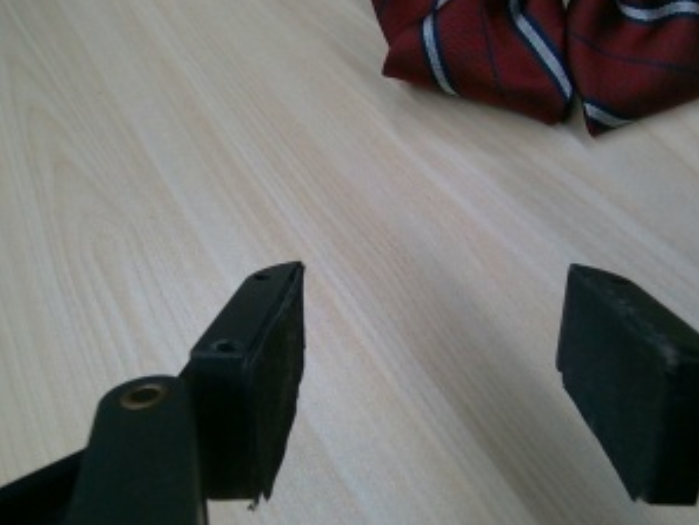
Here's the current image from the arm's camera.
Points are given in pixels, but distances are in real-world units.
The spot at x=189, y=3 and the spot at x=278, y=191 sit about 4.8 inches from each other.
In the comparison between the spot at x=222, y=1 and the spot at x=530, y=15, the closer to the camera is the spot at x=530, y=15.
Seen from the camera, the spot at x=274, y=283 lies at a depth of 3.8 inches.
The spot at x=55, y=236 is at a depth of 8.8 inches.
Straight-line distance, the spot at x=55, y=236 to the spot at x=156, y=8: 4.8 inches.
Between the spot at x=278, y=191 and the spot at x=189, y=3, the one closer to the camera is the spot at x=278, y=191.
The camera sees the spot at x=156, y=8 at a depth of 10.1 inches.
